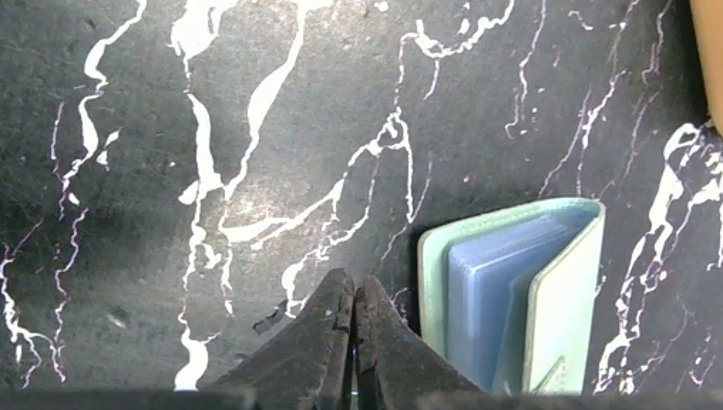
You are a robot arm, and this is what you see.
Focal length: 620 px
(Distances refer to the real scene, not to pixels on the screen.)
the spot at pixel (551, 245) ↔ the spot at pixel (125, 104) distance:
15.3 cm
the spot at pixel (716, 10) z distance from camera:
23.8 cm
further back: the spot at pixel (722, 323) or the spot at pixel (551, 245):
the spot at pixel (722, 323)
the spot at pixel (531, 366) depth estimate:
21.7 cm
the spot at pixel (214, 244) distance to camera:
19.2 cm
